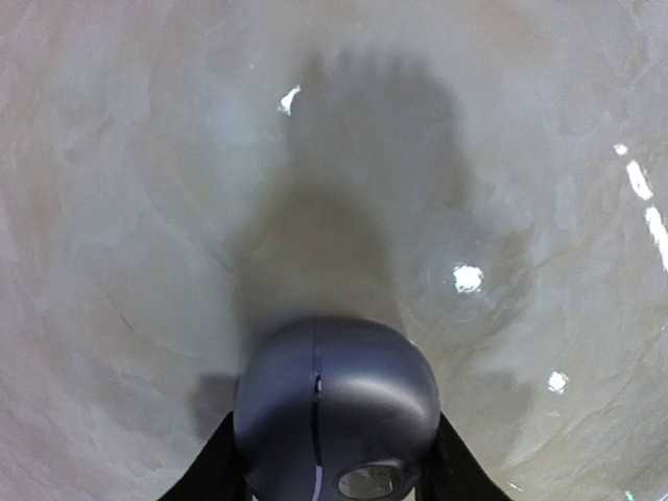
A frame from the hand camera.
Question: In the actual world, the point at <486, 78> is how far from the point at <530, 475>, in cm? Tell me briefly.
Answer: approx 14cm

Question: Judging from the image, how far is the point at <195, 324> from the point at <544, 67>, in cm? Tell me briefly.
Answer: Approximately 10cm.

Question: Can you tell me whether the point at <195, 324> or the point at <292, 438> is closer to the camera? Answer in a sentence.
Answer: The point at <292, 438> is closest.

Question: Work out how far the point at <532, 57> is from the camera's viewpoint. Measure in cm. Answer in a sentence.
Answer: That's 6cm.

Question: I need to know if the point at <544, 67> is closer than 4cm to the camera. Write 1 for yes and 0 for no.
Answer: 0

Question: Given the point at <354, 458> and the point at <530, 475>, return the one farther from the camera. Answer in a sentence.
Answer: My answer is the point at <530, 475>.

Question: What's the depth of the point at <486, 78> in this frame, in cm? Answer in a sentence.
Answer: The camera is 7cm from the point at <486, 78>.

